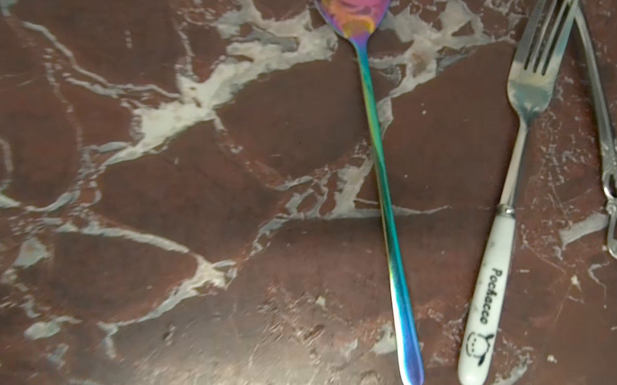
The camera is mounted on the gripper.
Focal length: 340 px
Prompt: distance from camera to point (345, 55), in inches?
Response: 6.2 inches.

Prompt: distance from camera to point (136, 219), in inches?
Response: 6.5 inches.

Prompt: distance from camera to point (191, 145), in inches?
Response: 6.4 inches.

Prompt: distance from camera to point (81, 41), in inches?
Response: 6.4 inches.

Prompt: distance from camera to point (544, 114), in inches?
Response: 6.1 inches.

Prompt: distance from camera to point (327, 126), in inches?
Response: 6.3 inches.

